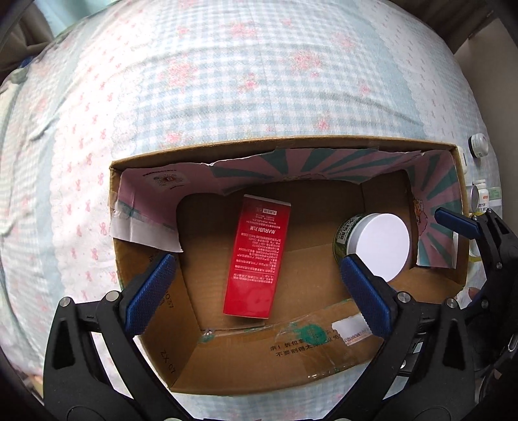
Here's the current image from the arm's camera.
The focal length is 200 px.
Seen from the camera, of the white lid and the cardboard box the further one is the white lid.
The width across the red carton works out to 4cm.
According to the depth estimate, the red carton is 15cm from the camera.
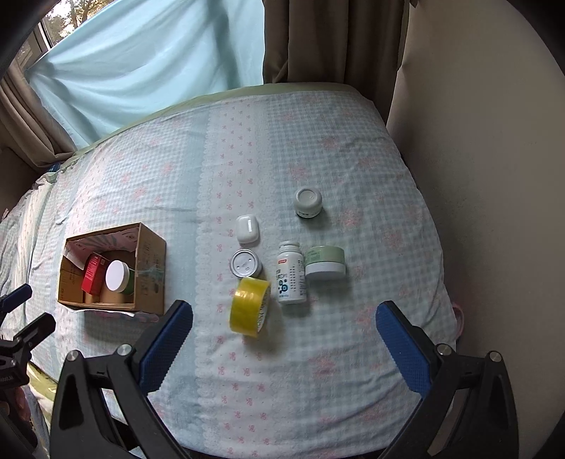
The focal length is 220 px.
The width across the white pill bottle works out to 5cm.
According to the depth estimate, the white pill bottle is 35cm from the camera.
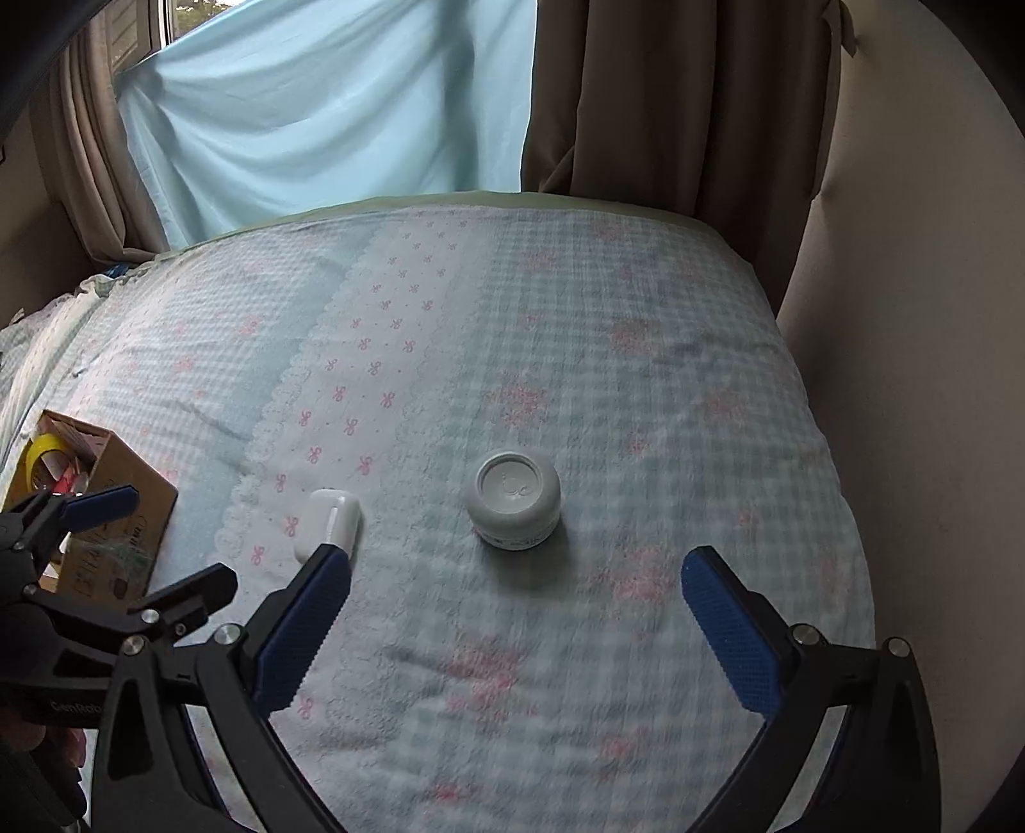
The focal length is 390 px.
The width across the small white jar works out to 5cm.
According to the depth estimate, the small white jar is 21cm from the camera.
